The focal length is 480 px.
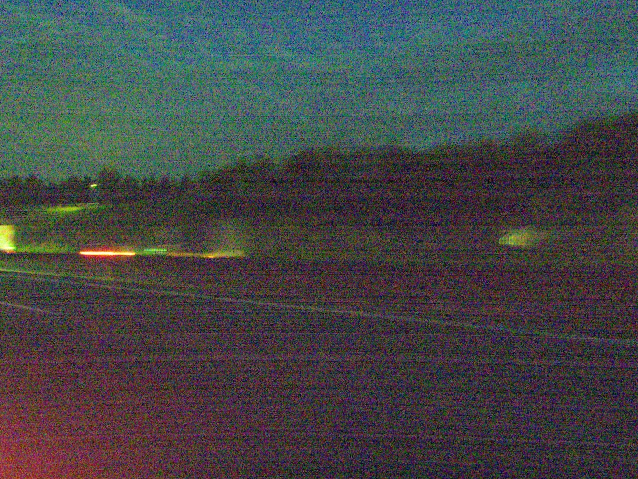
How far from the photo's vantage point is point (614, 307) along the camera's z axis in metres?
8.19

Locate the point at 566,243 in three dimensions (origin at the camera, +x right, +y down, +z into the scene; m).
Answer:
(14.48, 0.21, 30.12)

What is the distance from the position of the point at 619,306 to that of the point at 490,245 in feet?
82.8

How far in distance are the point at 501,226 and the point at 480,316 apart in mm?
27181

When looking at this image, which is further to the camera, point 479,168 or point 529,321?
point 479,168

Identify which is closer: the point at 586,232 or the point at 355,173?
the point at 586,232

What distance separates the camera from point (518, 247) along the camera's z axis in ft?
102

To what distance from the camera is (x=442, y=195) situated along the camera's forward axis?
38.1 metres

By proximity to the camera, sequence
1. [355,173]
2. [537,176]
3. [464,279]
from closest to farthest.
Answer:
[464,279], [537,176], [355,173]

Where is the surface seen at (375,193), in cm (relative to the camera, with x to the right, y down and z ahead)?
(459, -373, 4073)

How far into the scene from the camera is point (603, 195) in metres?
30.6

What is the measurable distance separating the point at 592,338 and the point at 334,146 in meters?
40.4

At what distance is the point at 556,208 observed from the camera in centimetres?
3348

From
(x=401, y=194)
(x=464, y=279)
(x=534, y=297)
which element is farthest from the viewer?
(x=401, y=194)

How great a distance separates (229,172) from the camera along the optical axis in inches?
2225

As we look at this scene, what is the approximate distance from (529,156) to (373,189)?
11.8 meters

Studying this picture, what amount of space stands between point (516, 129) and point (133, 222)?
160 ft

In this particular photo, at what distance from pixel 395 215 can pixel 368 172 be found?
5.95 m

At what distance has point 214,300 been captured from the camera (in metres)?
11.3

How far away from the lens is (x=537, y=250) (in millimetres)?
30354

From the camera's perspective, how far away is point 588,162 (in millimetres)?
32099

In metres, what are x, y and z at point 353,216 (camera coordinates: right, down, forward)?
(2.95, -2.01, 43.17)

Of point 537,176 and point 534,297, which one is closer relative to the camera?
point 534,297
